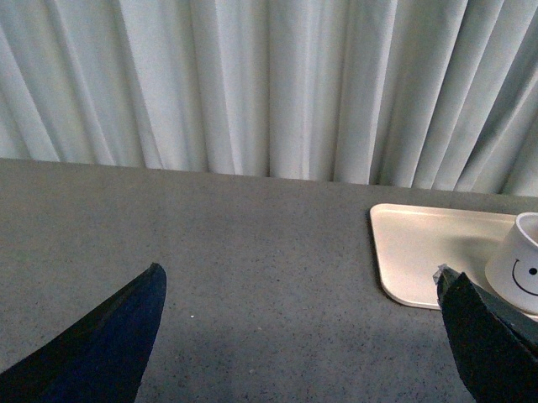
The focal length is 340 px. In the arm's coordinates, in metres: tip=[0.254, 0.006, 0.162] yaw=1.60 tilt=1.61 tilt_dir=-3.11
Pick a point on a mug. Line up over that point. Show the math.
Mug: pixel (513, 268)
Spot straight below the gripper: below the picture
Offset right in the picture: about 0.277 m
Offset up in the picture: about 0.225 m
Picture right, in the arm's axes = (cos(yaw), sin(yaw)) = (cos(1.60), sin(1.60)) = (-0.029, 1.000)
Picture up, in the arm's axes = (-sin(yaw), cos(yaw)) = (-1.000, -0.029)
Move = offset right * picture right + offset up * picture up = 0.277 * (-0.029, 1.000) + 0.225 * (-1.000, -0.029) = (-0.233, 0.270) m
Target = tip + move = (0.254, 0.006) + (-0.233, 0.270) = (0.021, 0.276) m
Distance to move = sqrt((-0.233)^2 + 0.270^2) = 0.357 m
Already lined up (within 0.02 m)? 0.357 >= 0.02, so no
